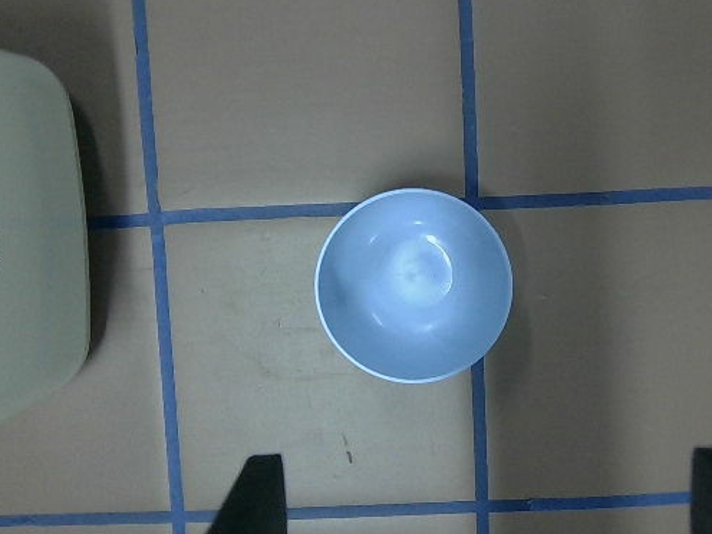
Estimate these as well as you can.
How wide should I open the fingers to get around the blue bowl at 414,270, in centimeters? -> My estimate is 13.9 centimeters.
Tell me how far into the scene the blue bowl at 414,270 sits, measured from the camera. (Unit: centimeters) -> It's 50.9 centimeters away.
